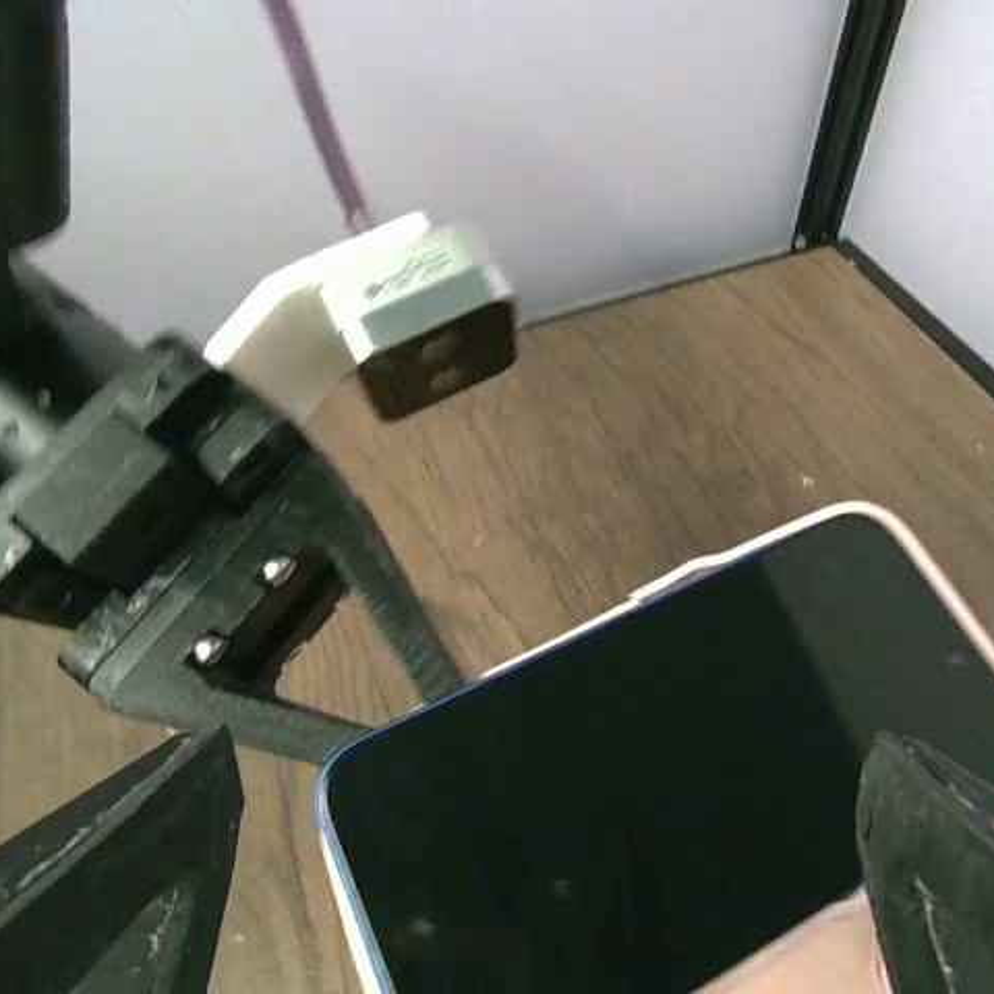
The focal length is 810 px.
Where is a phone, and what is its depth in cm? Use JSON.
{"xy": [622, 812], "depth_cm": 16.2}
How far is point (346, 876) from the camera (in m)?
0.151
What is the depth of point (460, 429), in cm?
55.7
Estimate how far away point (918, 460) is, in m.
0.535
